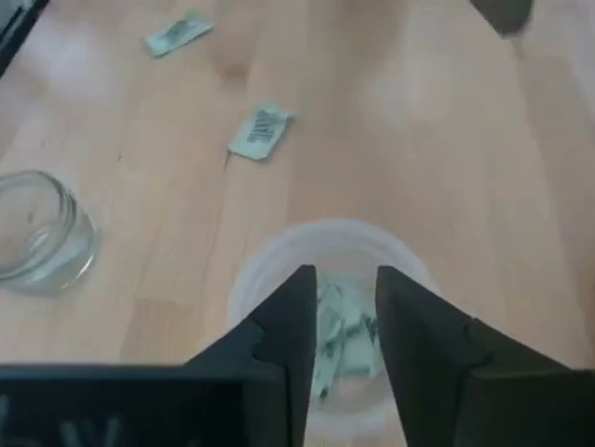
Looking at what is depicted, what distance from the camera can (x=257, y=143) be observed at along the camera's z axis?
313 millimetres

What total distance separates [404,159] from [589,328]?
160mm

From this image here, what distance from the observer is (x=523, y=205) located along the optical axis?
277 millimetres

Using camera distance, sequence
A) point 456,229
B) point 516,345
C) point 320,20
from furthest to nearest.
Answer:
1. point 320,20
2. point 456,229
3. point 516,345

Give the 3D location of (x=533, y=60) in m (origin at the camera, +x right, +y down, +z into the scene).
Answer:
(0.208, -0.143, 0.346)

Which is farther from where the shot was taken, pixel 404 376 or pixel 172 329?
pixel 172 329

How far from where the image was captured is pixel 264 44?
372 millimetres

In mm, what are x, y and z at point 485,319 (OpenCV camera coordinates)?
(114, 58, 240)

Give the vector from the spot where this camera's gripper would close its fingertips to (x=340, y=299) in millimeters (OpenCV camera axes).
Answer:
(12, 25, 125)

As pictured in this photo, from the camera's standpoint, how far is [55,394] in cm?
3.5

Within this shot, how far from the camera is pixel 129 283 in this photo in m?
0.263

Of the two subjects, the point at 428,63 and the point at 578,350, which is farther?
the point at 428,63

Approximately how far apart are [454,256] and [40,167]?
0.315 metres

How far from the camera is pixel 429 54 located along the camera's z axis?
35.5cm

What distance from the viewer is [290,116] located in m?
0.326

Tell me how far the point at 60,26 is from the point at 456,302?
0.442 meters

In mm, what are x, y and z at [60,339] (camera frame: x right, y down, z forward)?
(-146, 71, 247)

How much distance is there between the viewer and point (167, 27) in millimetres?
390

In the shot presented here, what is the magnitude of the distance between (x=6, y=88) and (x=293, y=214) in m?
0.291

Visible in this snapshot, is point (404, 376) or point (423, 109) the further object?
point (423, 109)

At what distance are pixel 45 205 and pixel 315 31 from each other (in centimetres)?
27.4

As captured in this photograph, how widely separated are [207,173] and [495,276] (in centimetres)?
21.3

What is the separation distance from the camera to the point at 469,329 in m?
0.068

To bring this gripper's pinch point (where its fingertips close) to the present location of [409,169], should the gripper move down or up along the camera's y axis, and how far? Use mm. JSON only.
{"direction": "up", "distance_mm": 59}

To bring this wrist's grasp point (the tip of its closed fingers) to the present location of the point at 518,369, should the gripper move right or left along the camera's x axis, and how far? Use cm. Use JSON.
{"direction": "right", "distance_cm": 1.8}

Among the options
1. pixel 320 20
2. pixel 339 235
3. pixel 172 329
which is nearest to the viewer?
pixel 339 235

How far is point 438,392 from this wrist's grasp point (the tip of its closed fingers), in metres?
0.045
